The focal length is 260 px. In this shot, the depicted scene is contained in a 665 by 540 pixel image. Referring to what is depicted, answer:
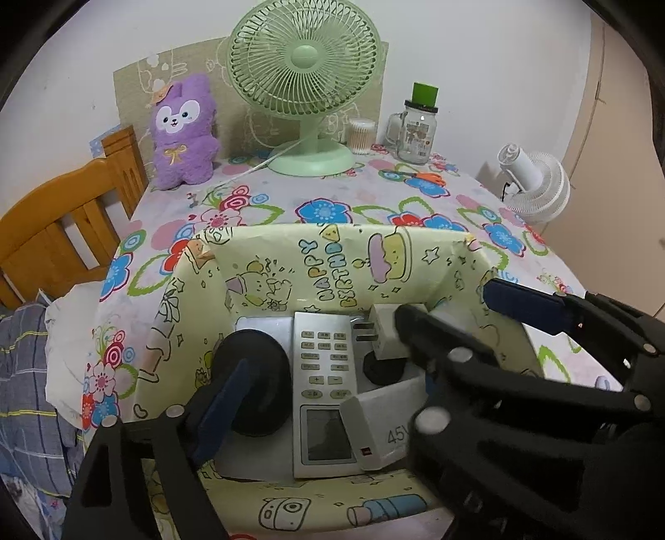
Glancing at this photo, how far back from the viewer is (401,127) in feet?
1.472

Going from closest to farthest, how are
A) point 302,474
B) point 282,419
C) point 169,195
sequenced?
1. point 302,474
2. point 282,419
3. point 169,195

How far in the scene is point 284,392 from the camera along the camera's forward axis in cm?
15.1

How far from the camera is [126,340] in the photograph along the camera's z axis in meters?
0.188

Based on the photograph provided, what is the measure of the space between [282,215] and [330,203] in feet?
0.238

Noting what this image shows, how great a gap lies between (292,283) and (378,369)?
0.288 ft

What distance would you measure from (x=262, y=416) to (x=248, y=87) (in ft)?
1.273

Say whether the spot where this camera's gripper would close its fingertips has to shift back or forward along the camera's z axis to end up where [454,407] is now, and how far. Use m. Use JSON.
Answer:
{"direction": "back", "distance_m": 0.079}

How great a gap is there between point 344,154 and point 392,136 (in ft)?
0.505

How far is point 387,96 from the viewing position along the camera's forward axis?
0.471 meters

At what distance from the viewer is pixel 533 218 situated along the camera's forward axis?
1.992 feet

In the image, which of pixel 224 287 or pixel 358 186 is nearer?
pixel 224 287

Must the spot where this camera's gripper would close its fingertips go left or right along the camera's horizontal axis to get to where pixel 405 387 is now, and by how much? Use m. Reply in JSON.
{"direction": "right", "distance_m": 0.043}

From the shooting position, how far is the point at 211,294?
0.506ft

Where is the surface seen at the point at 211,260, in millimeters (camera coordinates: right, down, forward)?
(-80, -20, 151)

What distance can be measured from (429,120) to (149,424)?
1.920 ft

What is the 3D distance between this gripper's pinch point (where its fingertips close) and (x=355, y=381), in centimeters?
4.6

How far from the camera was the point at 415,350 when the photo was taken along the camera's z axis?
86 mm

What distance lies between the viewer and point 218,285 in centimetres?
16.2

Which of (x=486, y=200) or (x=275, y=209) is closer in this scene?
(x=275, y=209)

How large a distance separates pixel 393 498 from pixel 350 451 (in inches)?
2.87

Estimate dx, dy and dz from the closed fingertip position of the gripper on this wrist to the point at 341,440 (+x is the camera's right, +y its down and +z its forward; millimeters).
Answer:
(4, 56, 6)

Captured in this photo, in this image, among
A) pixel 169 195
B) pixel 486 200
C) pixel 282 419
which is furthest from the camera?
pixel 486 200

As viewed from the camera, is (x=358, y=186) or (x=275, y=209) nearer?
(x=275, y=209)

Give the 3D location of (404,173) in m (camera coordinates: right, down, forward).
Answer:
(0.135, -0.226, 0.445)

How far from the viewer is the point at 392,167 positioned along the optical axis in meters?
0.463

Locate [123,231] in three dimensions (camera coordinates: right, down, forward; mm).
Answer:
(-516, -145, 453)
